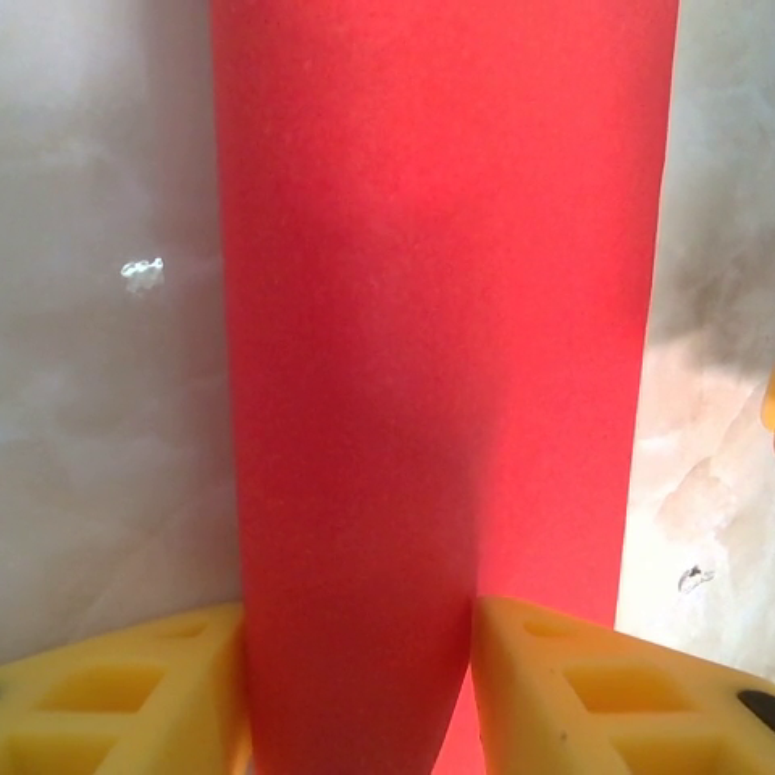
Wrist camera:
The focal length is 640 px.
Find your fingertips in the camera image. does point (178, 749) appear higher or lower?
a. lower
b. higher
a
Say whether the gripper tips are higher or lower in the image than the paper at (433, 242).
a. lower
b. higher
a
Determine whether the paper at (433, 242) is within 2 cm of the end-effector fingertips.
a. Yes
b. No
b
